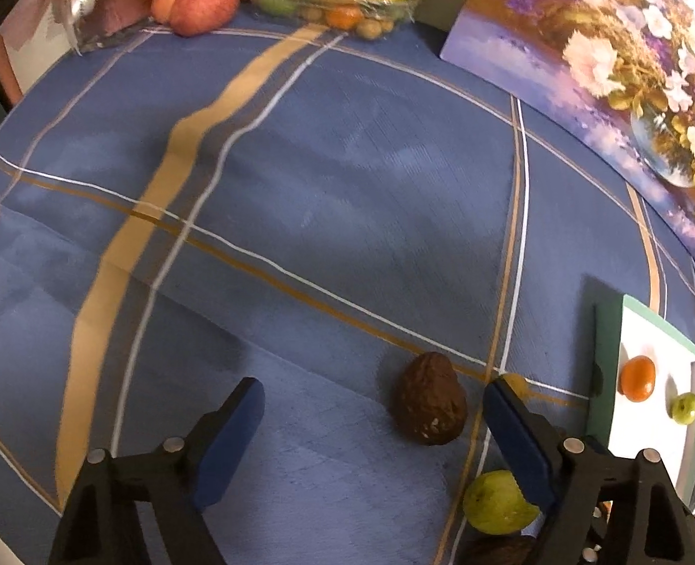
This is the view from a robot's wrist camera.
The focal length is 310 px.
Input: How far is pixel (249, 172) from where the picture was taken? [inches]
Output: Depth: 6.7in.
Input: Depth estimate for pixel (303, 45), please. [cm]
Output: Approximately 22.2cm.
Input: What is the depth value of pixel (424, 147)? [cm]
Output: Its depth is about 19.7cm.
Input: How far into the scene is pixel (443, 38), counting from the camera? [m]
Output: 0.278m from the camera.
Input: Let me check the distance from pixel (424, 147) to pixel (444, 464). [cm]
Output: Around 20.2cm, point to point.
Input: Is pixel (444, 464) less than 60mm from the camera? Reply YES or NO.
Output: NO
